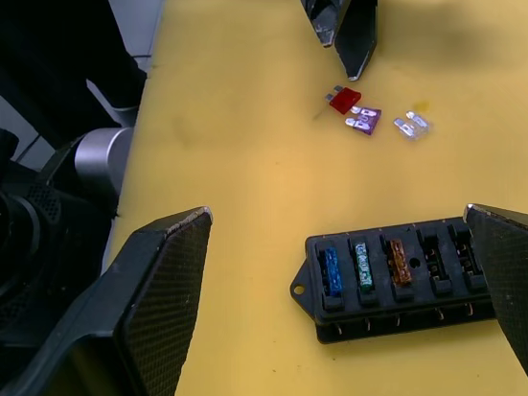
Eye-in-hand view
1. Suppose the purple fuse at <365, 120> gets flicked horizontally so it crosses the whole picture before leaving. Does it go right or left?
Left.
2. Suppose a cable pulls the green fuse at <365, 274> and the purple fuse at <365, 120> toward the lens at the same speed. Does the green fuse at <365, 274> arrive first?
Yes.
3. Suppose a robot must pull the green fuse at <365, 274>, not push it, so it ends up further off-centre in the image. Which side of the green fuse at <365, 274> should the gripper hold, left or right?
Right.
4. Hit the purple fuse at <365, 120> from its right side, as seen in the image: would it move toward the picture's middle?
Yes.
